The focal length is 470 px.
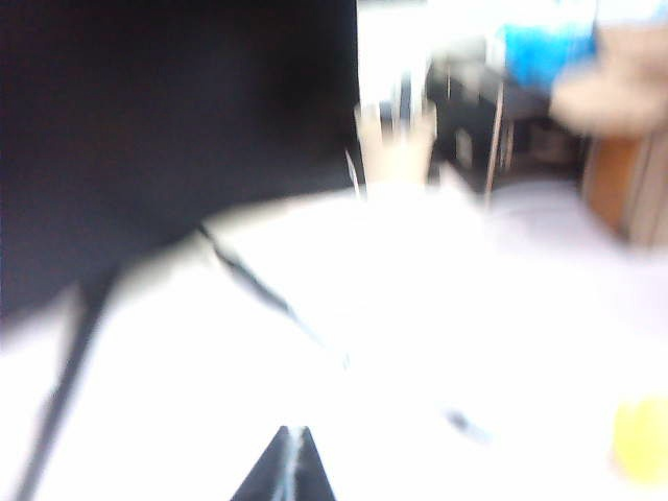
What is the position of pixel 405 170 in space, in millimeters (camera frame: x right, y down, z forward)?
(58, -76, 441)

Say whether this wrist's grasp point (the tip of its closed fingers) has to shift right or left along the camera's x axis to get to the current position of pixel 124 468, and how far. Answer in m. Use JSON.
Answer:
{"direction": "left", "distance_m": 0.113}

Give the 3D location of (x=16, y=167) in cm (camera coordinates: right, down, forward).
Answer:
(-19.1, -4.9, 27.8)

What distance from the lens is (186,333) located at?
0.356 metres

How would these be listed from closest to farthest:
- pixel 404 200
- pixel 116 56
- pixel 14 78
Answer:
1. pixel 14 78
2. pixel 116 56
3. pixel 404 200

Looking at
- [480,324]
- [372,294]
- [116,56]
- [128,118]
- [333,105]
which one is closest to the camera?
[116,56]

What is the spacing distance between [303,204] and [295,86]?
0.474 ft

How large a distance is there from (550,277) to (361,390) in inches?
7.59

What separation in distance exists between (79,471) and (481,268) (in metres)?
0.318

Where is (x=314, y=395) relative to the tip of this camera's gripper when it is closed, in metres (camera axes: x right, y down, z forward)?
(-0.009, 0.053, 0.207)

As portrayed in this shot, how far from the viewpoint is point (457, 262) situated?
413 millimetres

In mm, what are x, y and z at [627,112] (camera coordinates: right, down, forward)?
(205, -100, 342)

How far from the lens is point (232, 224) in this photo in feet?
1.606

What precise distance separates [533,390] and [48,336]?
1.132 ft

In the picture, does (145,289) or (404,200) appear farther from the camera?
(404,200)

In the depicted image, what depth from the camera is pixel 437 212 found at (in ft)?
1.600

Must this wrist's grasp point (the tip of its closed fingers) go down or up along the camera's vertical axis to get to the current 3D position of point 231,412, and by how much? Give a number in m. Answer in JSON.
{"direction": "down", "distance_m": 0.062}

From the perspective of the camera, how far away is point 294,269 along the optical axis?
41.7cm

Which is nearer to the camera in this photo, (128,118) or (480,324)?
(128,118)

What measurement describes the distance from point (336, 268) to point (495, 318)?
139 millimetres

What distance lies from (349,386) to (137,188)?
7.97 inches

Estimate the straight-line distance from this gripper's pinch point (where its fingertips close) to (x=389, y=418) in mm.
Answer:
202

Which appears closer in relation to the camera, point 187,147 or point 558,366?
point 558,366

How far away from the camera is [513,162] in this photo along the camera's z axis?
44.9 centimetres

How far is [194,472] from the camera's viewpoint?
262 millimetres

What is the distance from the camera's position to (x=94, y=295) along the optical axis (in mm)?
388

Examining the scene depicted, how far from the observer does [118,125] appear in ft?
1.009
